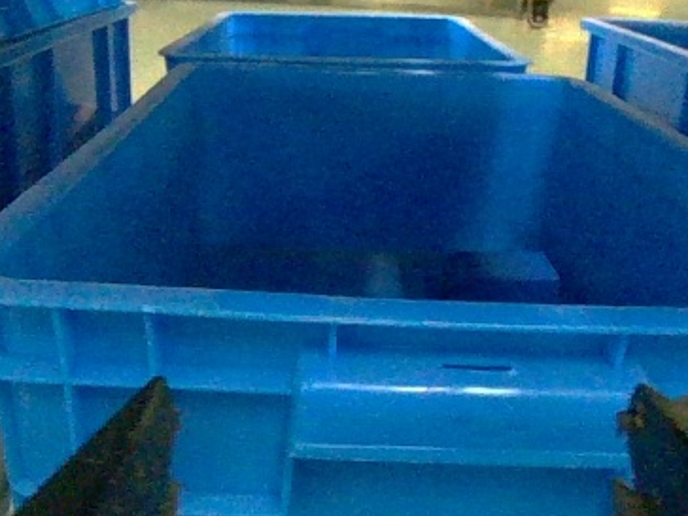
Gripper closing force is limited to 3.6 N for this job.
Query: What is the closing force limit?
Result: 3.6 N
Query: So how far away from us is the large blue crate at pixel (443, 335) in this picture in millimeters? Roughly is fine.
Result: Roughly 219 mm.
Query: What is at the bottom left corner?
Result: It is a dark gripper finger.
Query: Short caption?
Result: View into a large open crate
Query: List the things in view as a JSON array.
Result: ["blue plastic crates", "dark gripper fingers", "pale floor"]
